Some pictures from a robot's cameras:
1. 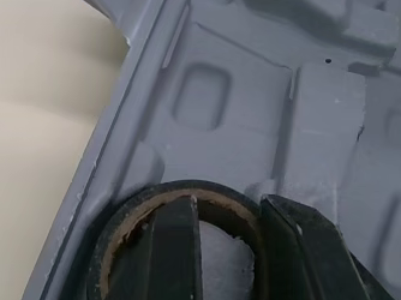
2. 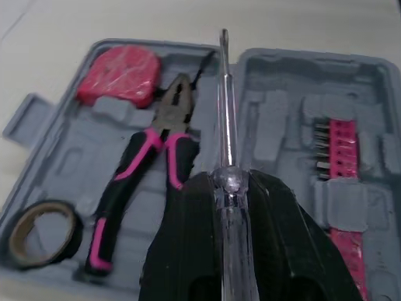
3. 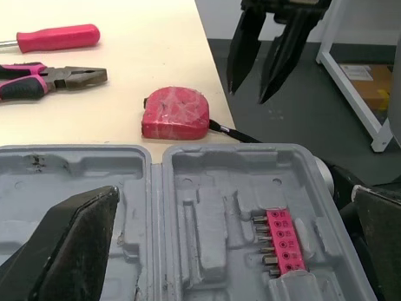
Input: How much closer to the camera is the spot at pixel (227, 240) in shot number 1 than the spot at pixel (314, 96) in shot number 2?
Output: 11.8 centimetres
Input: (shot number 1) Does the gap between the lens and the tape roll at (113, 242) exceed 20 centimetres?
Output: Nope
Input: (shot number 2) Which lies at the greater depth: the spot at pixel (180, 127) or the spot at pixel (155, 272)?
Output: The spot at pixel (180, 127)
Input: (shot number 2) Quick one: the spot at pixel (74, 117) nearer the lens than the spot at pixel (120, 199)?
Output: Nope
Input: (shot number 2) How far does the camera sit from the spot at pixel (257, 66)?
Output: Around 24.6 centimetres
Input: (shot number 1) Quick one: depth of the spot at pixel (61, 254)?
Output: Around 9.0 centimetres
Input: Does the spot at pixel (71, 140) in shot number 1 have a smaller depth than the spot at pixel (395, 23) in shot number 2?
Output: Yep
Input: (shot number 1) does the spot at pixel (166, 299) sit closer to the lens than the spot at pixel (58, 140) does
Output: Yep
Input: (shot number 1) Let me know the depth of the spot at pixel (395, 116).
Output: Around 13.5 centimetres
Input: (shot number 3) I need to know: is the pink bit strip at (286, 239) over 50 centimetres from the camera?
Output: Nope
